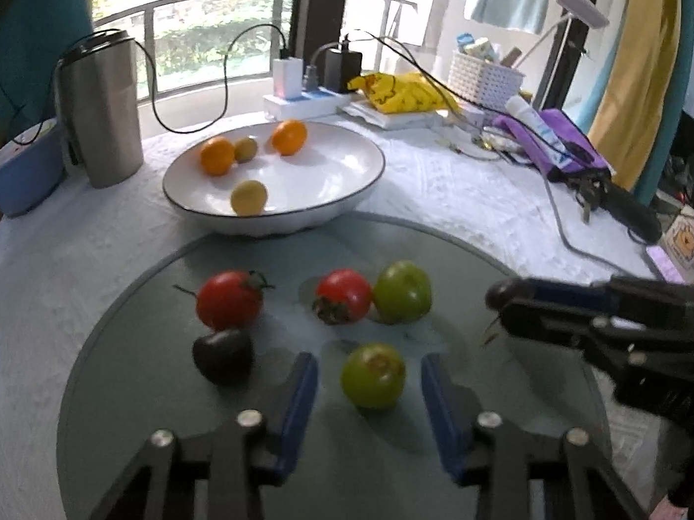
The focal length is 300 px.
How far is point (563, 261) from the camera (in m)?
0.22
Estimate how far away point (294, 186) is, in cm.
23.0
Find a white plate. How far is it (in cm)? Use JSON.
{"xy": [320, 214], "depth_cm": 17.4}
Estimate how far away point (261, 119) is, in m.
0.35
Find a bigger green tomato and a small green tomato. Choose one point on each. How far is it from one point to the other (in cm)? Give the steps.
Bigger green tomato: pixel (402, 291), depth ≈ 14.2 cm
Small green tomato: pixel (372, 376), depth ≈ 11.5 cm
Gap across the image ≈ 3.6 cm
Depth gap = 14.2 − 11.5 = 2.7 cm
Distance = √(gap across the image² + depth gap²) = √(3.6² + 2.7²) = 4.5 cm
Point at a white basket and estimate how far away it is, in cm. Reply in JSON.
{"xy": [488, 83], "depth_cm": 36.2}
